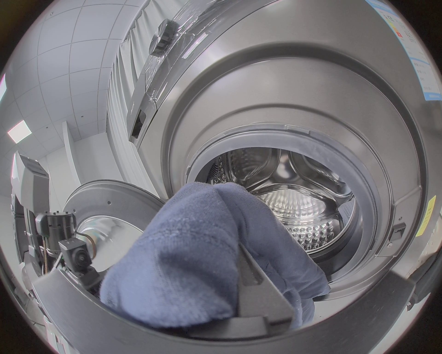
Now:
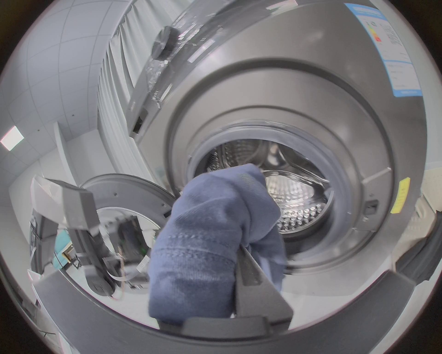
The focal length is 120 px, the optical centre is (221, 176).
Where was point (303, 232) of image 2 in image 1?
[315, 254]
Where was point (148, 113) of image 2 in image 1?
[146, 116]
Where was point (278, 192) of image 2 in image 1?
[286, 206]
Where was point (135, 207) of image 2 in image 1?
[129, 218]
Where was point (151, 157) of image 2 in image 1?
[149, 165]
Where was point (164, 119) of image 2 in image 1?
[161, 123]
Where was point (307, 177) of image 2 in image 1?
[318, 191]
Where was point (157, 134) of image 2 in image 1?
[155, 140]
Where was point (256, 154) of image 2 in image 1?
[265, 165]
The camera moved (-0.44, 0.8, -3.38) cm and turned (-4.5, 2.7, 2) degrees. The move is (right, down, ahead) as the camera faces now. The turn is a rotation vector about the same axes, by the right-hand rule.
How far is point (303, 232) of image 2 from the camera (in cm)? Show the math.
In image 1: (315, 254)
Lens distortion: too large to triangulate
Depth ≈ 24.0 cm
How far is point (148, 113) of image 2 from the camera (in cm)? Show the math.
In image 1: (146, 116)
Lens distortion: too large to triangulate
Depth ≈ 21.8 cm
